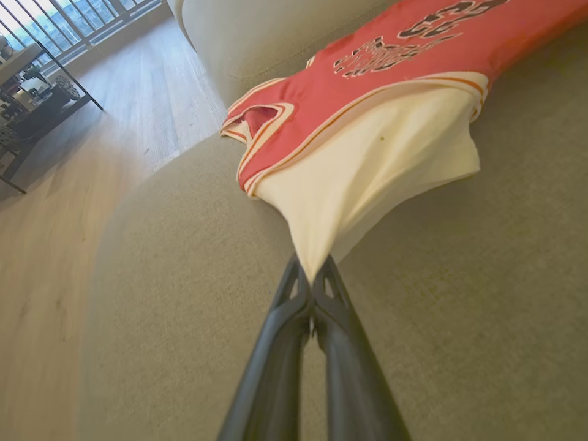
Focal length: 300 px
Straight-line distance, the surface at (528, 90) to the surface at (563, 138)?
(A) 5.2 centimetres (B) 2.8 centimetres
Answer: A
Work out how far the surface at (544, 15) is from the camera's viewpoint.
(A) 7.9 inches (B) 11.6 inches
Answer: A
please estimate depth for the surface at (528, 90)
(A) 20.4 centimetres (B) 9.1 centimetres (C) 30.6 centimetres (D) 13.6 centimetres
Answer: A
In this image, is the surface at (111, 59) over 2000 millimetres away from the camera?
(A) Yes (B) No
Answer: A
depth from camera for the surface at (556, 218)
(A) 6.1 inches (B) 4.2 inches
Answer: A
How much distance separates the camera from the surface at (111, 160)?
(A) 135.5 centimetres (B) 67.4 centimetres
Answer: A
